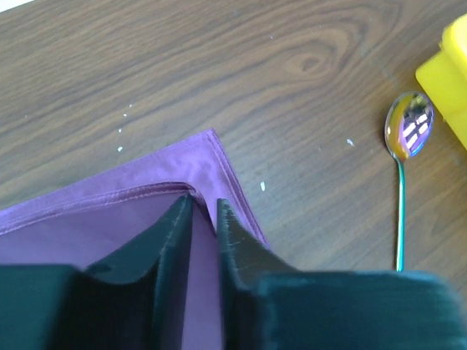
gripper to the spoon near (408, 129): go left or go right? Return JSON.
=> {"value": "right"}
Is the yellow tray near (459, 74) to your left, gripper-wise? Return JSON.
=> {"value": false}
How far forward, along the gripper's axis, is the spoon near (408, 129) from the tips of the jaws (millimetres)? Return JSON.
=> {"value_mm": 105}
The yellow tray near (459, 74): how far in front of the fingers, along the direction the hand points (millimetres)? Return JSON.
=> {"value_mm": 135}
